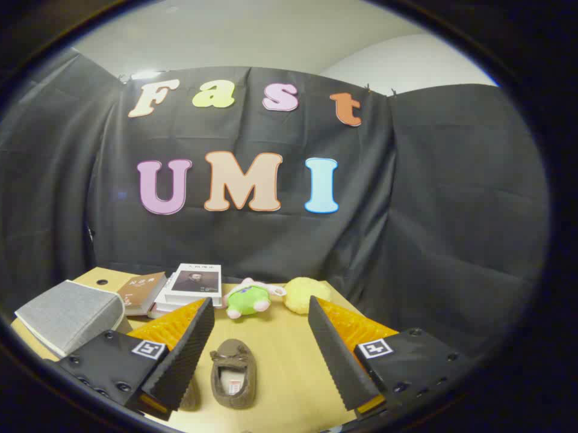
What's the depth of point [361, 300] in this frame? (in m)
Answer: About 1.056 metres.
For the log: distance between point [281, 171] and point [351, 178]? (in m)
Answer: About 0.387 metres.
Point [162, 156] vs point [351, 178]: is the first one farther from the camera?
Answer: No.
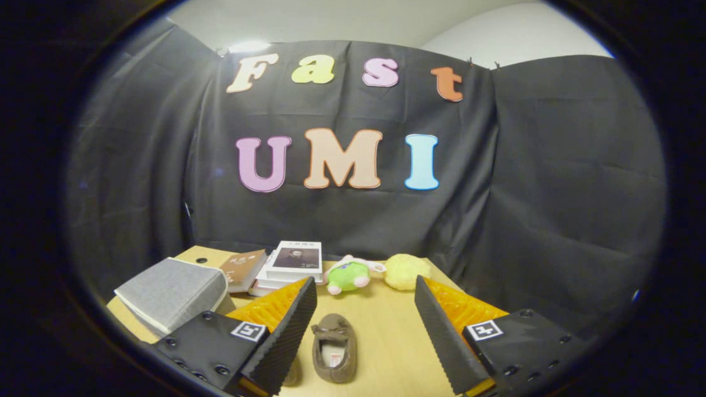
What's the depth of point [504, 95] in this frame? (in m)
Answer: About 0.850 metres.
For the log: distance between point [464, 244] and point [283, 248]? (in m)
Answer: About 0.889 metres.
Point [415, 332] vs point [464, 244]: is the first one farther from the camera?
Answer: No.
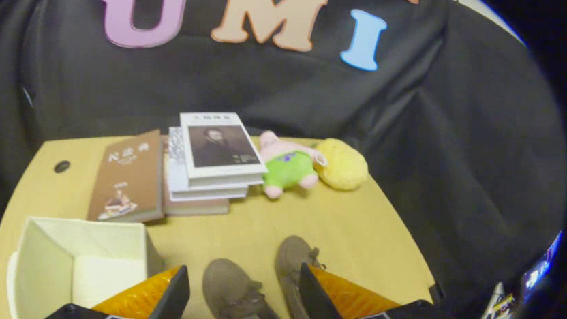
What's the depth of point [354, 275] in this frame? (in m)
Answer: About 0.416 metres.
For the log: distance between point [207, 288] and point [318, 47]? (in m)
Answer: About 0.893 metres.
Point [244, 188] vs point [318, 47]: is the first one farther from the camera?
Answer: No.
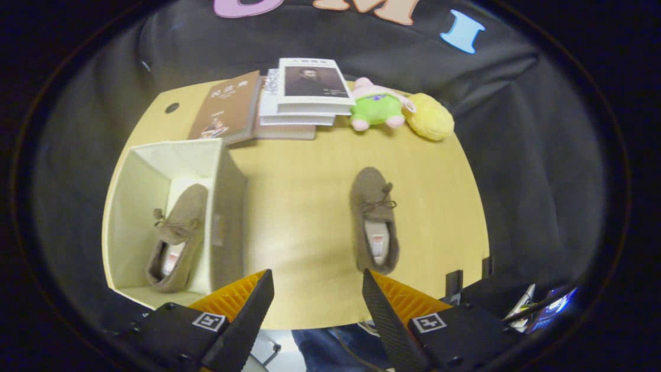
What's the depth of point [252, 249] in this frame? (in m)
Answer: About 0.317 metres.
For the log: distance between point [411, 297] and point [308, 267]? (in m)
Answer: About 0.270 metres.
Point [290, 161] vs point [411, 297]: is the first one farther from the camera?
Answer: Yes.
